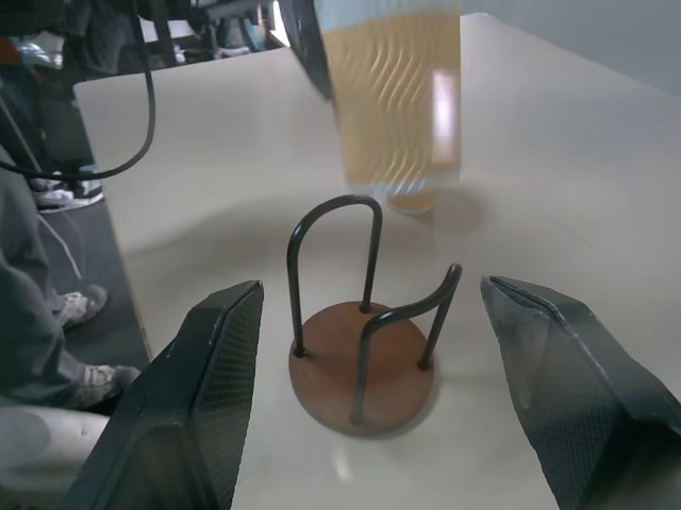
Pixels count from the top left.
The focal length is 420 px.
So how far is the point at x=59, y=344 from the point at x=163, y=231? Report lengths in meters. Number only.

0.668

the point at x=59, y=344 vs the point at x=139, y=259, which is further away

point at x=59, y=344

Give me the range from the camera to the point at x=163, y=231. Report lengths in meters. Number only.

0.390

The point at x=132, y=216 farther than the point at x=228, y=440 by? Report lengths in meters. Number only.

0.330

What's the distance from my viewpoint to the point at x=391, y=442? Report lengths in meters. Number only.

0.262

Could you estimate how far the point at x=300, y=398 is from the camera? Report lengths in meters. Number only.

0.276

